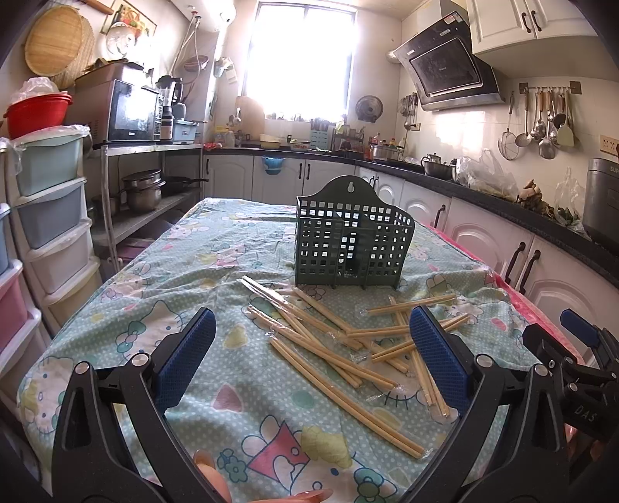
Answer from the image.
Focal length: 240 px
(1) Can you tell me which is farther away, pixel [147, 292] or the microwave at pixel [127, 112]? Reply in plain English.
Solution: The microwave at pixel [127, 112] is deeper.
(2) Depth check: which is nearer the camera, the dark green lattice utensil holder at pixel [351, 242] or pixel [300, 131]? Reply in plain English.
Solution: the dark green lattice utensil holder at pixel [351, 242]
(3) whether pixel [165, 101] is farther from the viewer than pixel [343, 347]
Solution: Yes
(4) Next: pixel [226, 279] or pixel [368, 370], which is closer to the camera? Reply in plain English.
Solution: Pixel [368, 370] is in front.
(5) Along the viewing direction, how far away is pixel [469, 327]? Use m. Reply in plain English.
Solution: I'd say 0.276 metres.
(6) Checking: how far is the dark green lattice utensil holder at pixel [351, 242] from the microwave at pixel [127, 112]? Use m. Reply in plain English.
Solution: Estimated: 1.041 metres.
